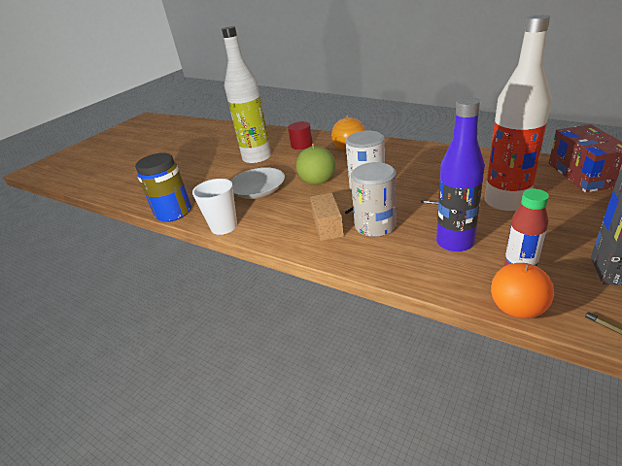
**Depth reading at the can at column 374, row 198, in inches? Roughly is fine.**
around 26 inches

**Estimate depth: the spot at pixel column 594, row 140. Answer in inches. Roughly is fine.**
around 29 inches

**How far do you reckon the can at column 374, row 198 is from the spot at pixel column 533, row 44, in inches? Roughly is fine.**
around 12 inches

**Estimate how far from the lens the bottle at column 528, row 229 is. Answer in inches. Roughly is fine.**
around 21 inches

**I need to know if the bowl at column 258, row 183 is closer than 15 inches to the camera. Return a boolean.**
false

